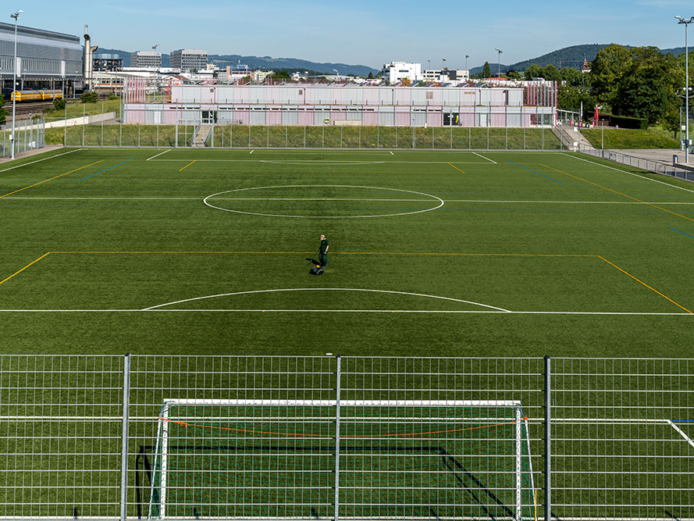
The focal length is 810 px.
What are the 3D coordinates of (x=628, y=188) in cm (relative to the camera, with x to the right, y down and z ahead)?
(2071, -528, 5994)

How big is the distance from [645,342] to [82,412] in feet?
50.6

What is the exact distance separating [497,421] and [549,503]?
423 cm

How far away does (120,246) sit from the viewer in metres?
36.3

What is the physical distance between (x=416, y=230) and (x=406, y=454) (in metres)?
27.9

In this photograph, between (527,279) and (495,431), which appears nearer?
(495,431)

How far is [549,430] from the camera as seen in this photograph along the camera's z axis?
33.6 ft

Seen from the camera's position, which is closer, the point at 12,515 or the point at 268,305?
the point at 12,515

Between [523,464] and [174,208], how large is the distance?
3694cm

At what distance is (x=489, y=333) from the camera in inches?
947

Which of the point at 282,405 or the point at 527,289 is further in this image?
the point at 527,289

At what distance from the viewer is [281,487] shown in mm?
12268

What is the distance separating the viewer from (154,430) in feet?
52.1

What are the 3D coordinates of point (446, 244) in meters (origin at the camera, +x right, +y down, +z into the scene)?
(4.65, -0.77, 38.17)

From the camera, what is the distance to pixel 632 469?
14955mm

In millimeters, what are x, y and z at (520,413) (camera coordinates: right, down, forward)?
(2705, 2388, 12706)

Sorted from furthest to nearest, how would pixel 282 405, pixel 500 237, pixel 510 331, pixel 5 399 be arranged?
pixel 500 237 > pixel 510 331 > pixel 5 399 > pixel 282 405

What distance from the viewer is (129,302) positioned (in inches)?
1052

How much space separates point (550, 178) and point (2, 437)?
2277 inches

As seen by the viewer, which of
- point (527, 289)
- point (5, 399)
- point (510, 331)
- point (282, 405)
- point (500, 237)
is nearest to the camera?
point (282, 405)

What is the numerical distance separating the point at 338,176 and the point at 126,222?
85.0ft

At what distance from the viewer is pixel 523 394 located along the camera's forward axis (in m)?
18.8

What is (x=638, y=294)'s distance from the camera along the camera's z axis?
28924 mm
